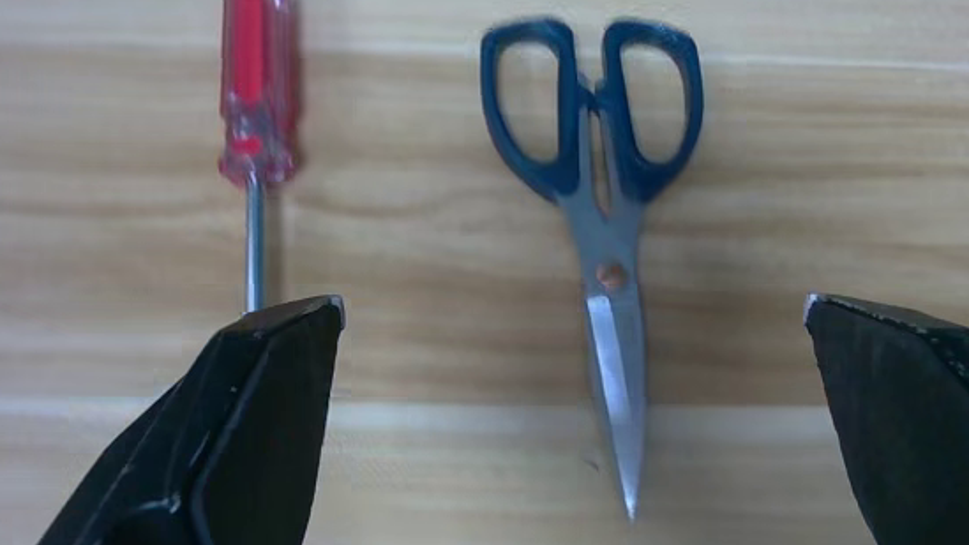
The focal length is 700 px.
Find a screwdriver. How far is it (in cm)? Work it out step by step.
Pixel: (260, 18)
Endpoints: (225, 140), (295, 141)
Span in pixels = sqrt((295 - 225)^2 + (141 - 140)^2) = 70 px
True span: about 2.4 cm
Depth = focal length * true span / span in pixels = 700 * 2.4 / 70 = 24.0 cm
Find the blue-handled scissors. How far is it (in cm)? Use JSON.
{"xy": [604, 237], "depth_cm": 22.8}
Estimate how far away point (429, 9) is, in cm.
26.8
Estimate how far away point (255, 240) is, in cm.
22.2
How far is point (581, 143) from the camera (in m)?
0.24
